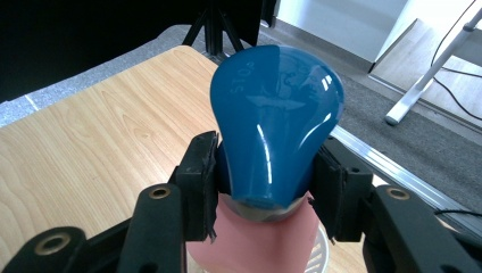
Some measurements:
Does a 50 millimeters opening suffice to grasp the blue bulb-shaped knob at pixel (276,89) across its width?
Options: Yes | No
Yes
